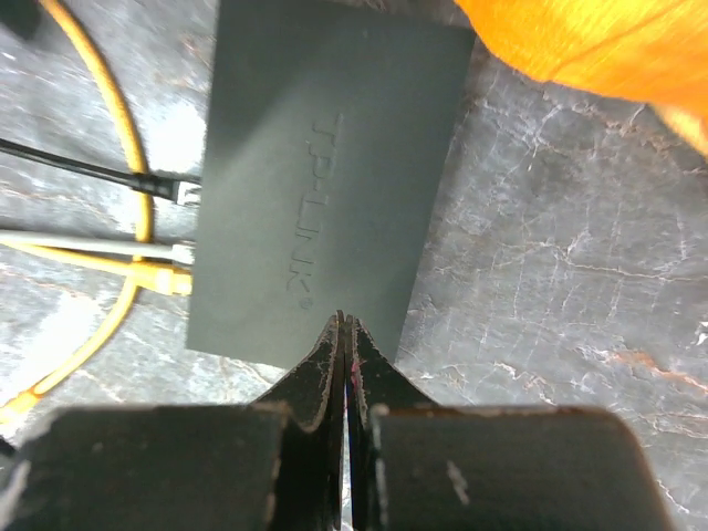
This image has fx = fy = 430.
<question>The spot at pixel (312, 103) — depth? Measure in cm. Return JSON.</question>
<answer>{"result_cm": 17.2}</answer>
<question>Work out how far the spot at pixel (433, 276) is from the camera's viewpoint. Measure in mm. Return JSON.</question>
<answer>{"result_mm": 216}</answer>
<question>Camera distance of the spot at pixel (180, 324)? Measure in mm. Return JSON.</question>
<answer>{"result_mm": 231}</answer>
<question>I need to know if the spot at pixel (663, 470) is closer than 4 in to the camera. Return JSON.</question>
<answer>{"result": false}</answer>
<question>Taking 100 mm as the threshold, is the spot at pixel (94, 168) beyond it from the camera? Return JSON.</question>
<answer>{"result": true}</answer>
